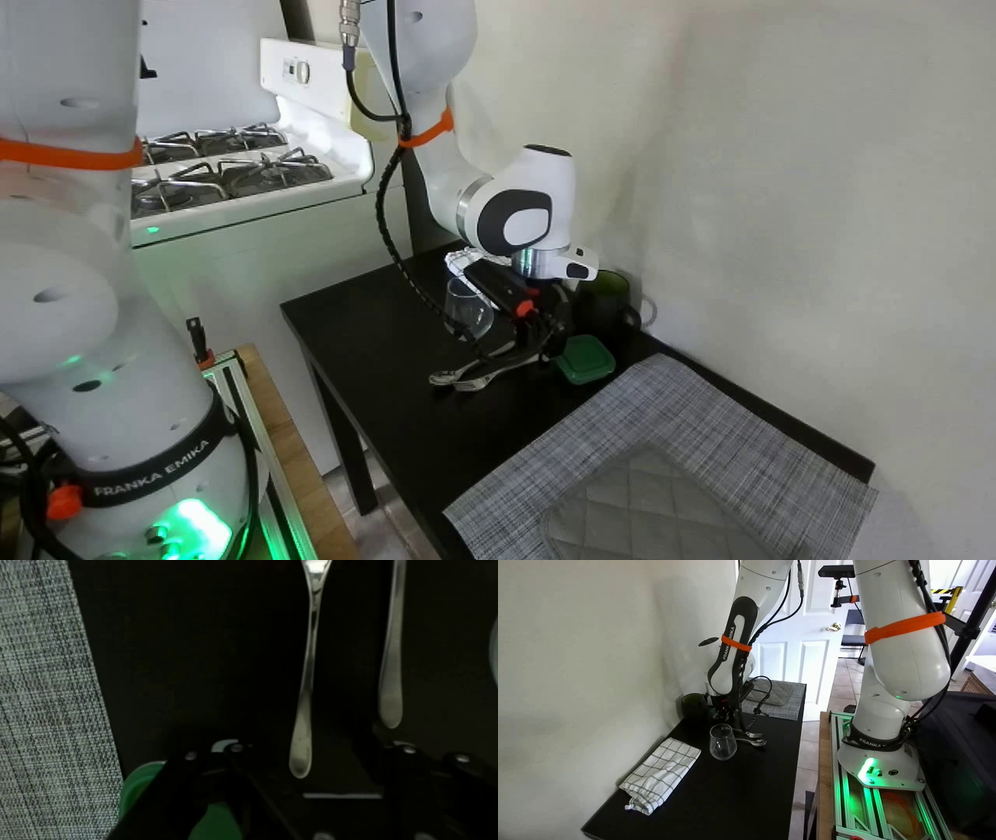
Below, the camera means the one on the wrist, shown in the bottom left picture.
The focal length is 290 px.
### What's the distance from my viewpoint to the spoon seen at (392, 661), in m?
0.159 meters.

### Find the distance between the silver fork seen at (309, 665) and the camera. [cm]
16.3 centimeters.

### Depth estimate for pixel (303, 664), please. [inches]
6.4 inches.

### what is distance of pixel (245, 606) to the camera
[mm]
155 millimeters.

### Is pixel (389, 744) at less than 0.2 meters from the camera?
Yes.

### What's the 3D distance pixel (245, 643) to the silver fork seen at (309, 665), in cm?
3.9 centimeters.

